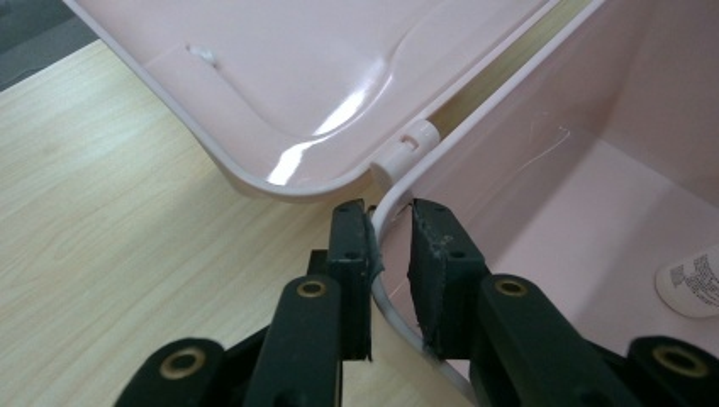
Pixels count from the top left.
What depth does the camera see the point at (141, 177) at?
251 millimetres

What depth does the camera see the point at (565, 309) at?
203 millimetres

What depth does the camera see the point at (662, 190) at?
235 millimetres

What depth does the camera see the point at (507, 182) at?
235 millimetres

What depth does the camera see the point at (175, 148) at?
262 millimetres

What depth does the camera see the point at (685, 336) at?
197 millimetres

